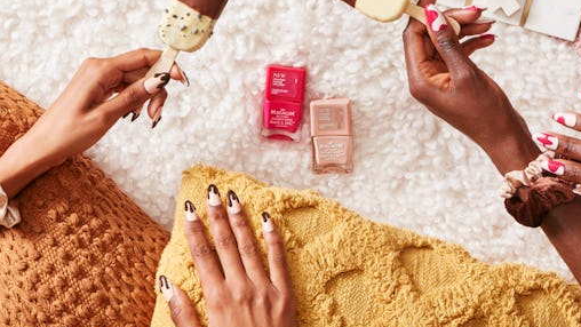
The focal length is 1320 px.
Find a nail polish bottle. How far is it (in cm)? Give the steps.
Pixel: (283, 102)
Edge pixels: (279, 140), (287, 65)
Apparent size = sqrt((287 - 279)^2 + (140 - 65)^2) = 75 px
True size: about 6.5 cm
Depth = focal length * true size / apparent size = 1320 * 6.5 / 75 = 114.4 cm
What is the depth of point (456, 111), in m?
0.993
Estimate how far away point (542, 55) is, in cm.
118.2
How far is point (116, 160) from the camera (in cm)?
116.5
